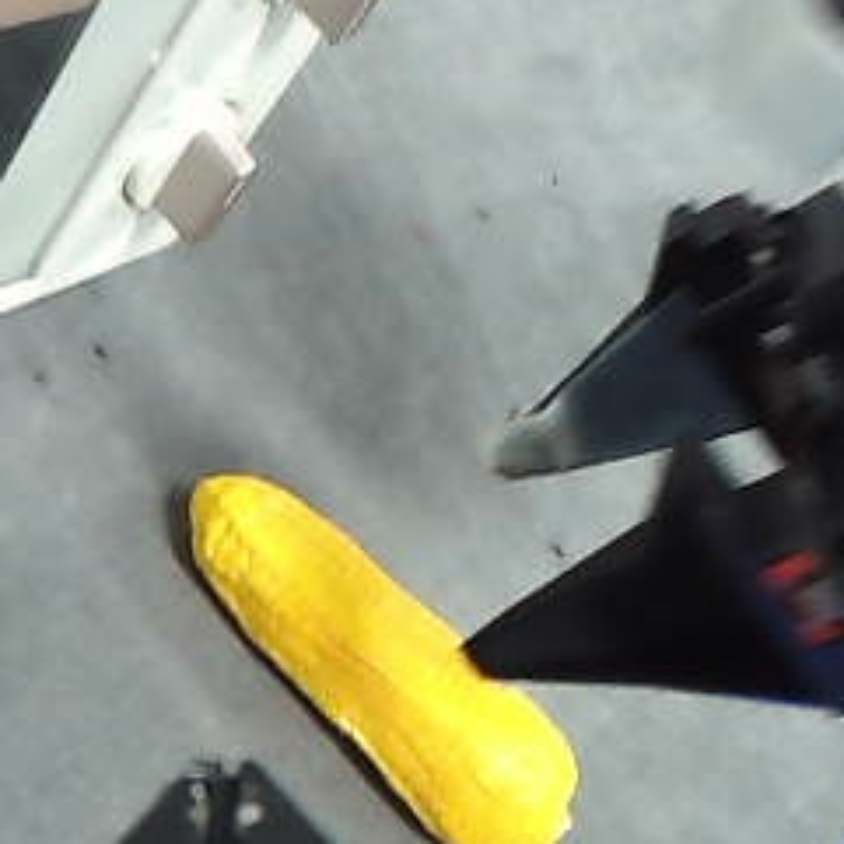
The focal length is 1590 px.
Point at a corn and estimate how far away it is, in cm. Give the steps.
Pixel: (464, 747)
Edge pixels: (200, 485), (554, 840)
Size in the image = sqrt((554 - 200)**2 + (840 - 485)**2) = 501 px
True size ~ 13.5 cm
Distance = focal length * true size / size in the image = 1590 * 13.5 / 501 = 42.8 cm
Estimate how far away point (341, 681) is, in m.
0.425
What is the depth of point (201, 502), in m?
0.445
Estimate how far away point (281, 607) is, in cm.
42.8
